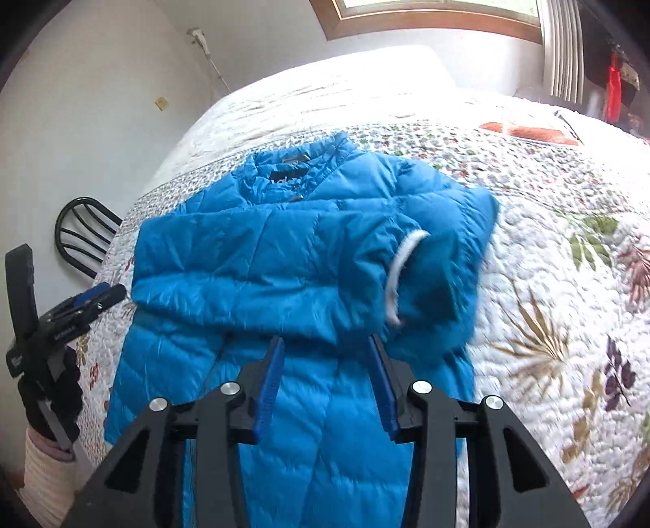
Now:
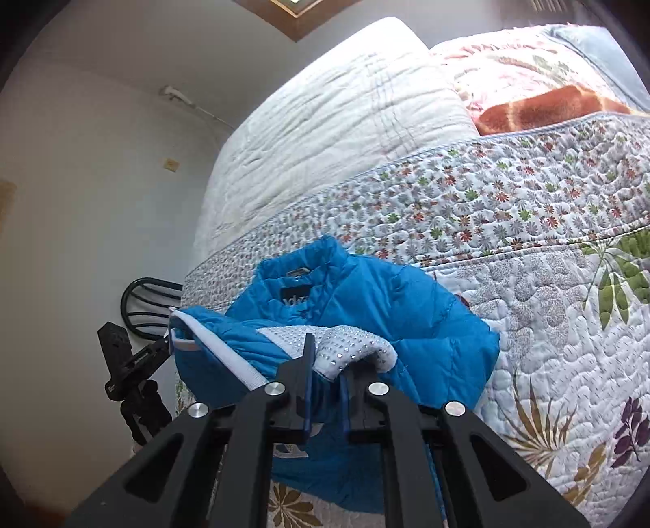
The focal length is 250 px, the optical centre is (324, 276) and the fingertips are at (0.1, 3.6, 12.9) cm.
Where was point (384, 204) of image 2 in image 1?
[392, 144]
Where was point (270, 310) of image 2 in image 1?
[254, 185]
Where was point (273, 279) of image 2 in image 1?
[265, 165]
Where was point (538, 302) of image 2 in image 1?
[526, 227]
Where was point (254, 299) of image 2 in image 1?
[236, 179]
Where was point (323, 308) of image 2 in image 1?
[322, 179]
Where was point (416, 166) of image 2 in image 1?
[425, 127]
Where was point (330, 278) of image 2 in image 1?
[336, 159]
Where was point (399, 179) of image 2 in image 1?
[409, 131]
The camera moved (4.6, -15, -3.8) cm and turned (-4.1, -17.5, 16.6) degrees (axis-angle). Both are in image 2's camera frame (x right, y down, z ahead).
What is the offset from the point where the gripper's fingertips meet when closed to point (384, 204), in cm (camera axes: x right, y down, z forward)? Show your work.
In image 1: (392, 144)
Lens distortion: too large to triangulate
Depth ≈ 29.8 cm
Right of the camera ≈ 7.5 cm
Down from the camera ≈ -9.1 cm
From the fingertips = (right, down, depth) - fingertips = (7.5, -9.1, 29.8) - (0.1, 3.6, 12.9) = (7.4, -12.7, 16.9) cm
Between the fingers? no
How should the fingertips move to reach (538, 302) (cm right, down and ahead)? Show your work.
In image 1: (526, 227)
Lens distortion: too large to triangulate
Depth ≈ 15.6 cm
Right of the camera ≈ 18.5 cm
Down from the camera ≈ 2.2 cm
From the fingertips = (right, down, depth) - fingertips = (18.5, 2.2, 15.6) - (0.1, 3.6, 12.9) = (18.4, -1.4, 2.7) cm
Between the fingers? no
